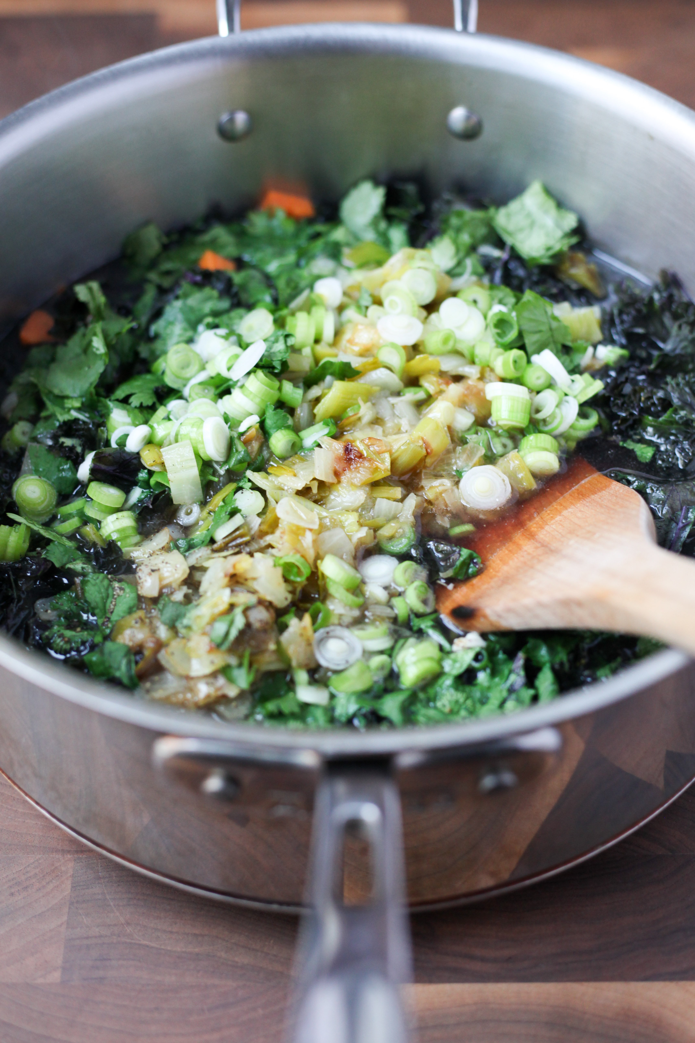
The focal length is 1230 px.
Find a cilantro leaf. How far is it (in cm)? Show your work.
Location: (536, 224)
Endpoints: (500, 206), (571, 244)
Size in pixels = √((571 − 500)² + (244 − 206)²) = 81 px
True size ≈ 3.0 cm
Depth = focal length × true size / size in pixels = 1230 × 3.0 / 81 = 45.6 cm
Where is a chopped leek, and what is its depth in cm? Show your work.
Location: (182, 473)
Endpoints: (176, 442), (190, 503)
Size in pixels = √((190 − 176)² + (503 − 442)²) = 63 px
True size ≈ 2.0 cm
Depth = focal length × true size / size in pixels = 1230 × 2.0 / 63 = 39.0 cm
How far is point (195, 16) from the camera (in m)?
0.561
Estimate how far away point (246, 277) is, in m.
0.459
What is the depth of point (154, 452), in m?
0.403
